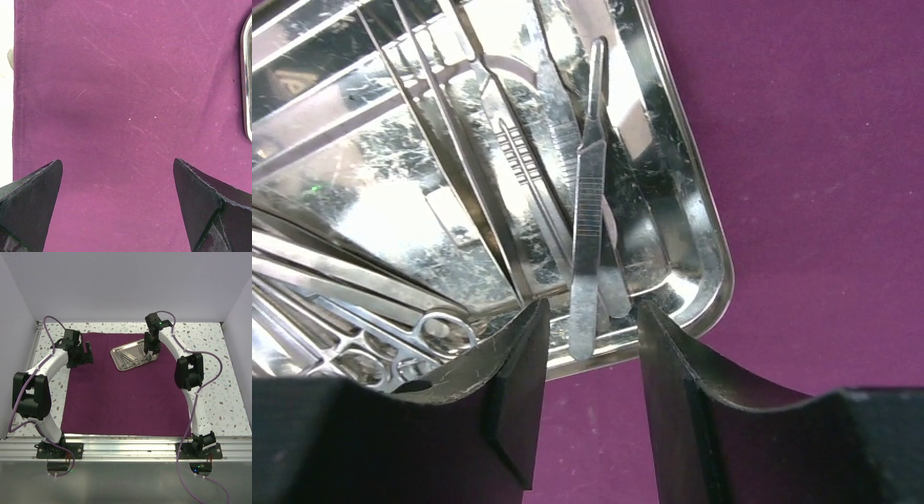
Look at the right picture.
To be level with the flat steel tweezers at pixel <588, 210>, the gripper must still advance 30 millimetres.
